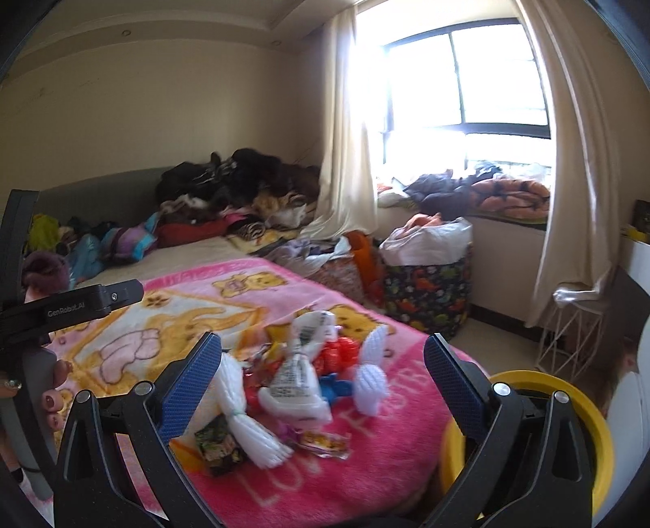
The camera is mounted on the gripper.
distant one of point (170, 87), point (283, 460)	Point (170, 87)
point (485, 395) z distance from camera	0.06 metres
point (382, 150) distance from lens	2.45 metres
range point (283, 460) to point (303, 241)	1.51 metres
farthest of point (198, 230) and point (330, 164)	Point (330, 164)
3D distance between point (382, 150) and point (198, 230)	2.02 metres
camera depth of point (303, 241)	1.66 metres
